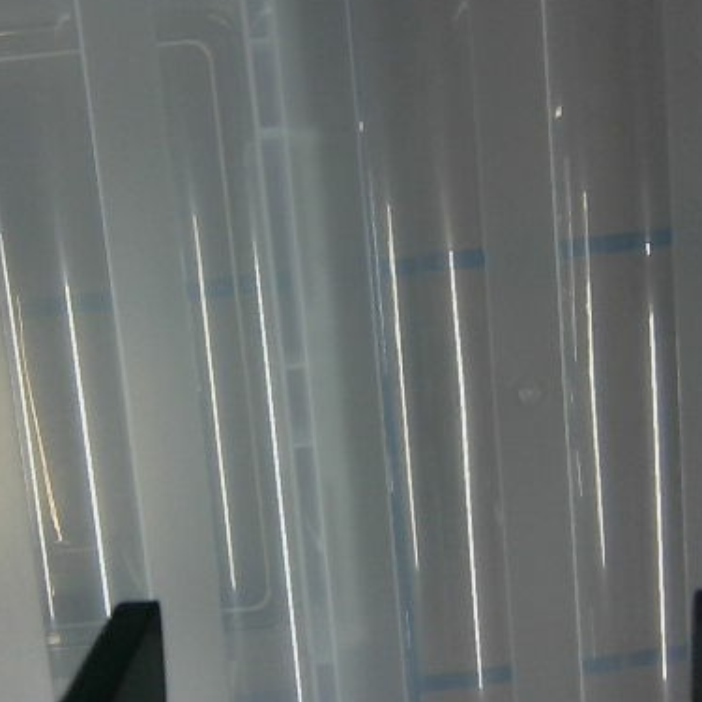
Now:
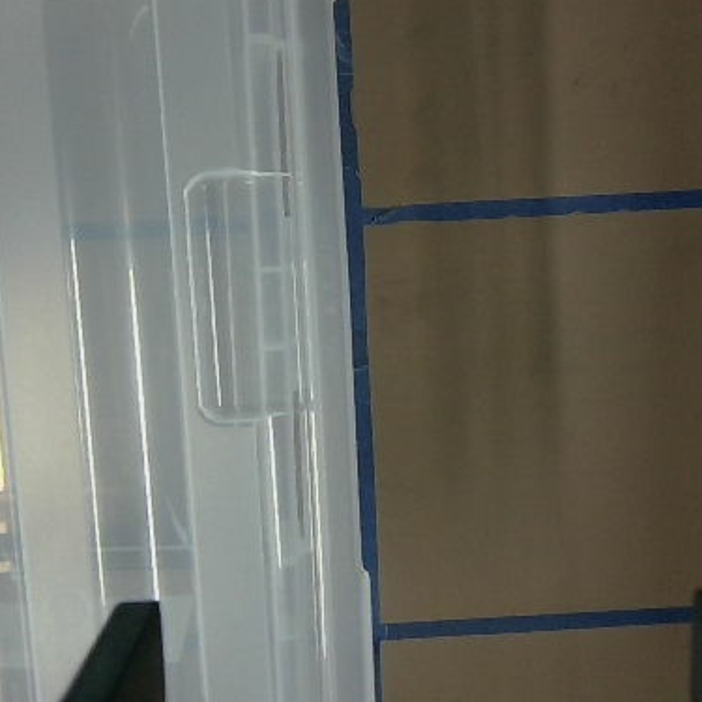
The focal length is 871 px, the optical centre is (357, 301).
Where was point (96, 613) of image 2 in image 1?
hidden
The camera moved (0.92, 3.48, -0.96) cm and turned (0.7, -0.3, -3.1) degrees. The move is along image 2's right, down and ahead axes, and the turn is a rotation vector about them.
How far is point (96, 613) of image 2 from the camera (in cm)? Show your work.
In image 1: hidden, so can't triangulate
Depth ≈ 45.9 cm
